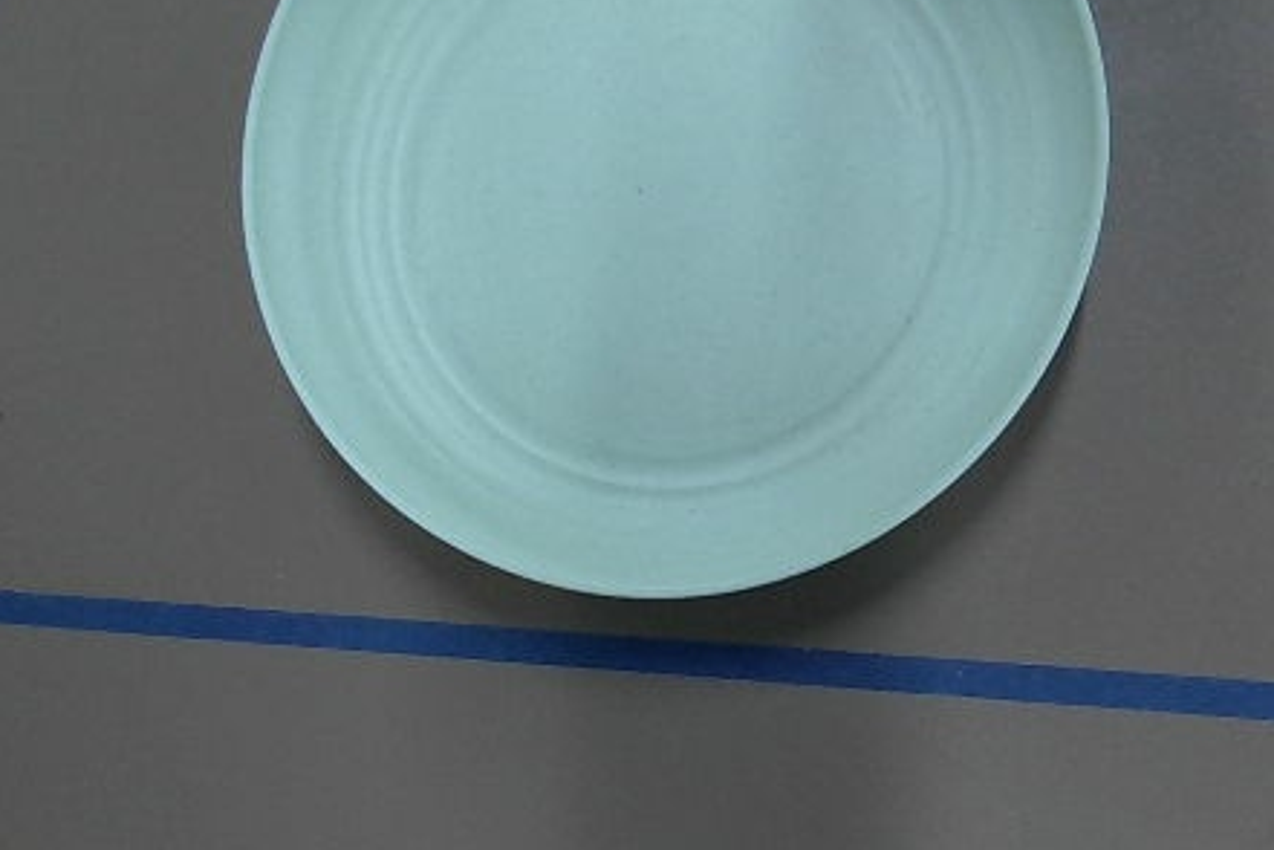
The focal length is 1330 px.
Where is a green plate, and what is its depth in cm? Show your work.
Pixel: (668, 226)
Opposite edges: (249, 251), (1090, 251)
Size in pixels = 1090 - 249 = 841 px
Physical size ~ 22.4 cm
Depth = focal length * physical size / size in pixels = 1330 * 22.4 / 841 = 35.4 cm
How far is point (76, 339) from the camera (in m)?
0.403
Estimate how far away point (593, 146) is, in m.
0.376
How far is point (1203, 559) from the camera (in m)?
0.357
